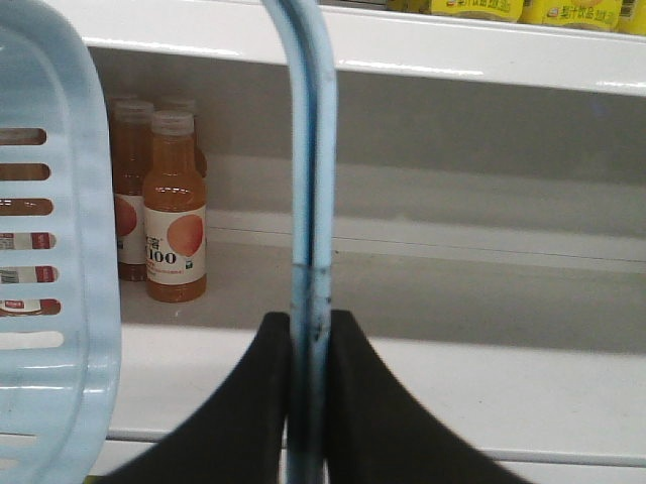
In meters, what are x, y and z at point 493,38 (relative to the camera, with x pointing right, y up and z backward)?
(0.094, 0.096, -0.258)

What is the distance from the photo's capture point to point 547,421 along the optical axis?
421 mm

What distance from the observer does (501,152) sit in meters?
0.639

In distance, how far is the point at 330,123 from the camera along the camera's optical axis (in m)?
0.105

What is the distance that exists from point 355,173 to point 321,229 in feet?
1.824

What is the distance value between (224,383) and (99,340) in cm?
20.7

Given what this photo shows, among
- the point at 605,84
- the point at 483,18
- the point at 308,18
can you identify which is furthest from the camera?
the point at 483,18

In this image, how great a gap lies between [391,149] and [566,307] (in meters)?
0.283

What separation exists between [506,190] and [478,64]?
433mm

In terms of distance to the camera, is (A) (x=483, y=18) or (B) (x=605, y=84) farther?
(A) (x=483, y=18)

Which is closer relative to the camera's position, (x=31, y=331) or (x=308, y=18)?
(x=308, y=18)

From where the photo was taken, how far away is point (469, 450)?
68 millimetres

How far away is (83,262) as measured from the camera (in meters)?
0.259

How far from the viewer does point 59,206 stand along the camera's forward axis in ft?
0.832

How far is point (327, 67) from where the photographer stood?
98 mm

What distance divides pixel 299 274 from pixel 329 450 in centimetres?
3.4

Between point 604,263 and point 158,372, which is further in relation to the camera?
point 604,263

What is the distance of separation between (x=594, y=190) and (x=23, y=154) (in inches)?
25.91

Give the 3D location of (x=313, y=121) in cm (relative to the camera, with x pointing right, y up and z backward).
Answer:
(0.0, 2.2, -10.6)

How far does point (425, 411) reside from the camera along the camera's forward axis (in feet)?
0.256

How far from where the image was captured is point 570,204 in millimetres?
666

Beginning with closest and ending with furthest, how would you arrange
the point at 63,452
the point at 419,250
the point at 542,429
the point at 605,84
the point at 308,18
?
the point at 308,18
the point at 63,452
the point at 605,84
the point at 542,429
the point at 419,250

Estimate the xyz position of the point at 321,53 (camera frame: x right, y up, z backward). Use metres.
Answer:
(0.002, 0.033, -0.096)
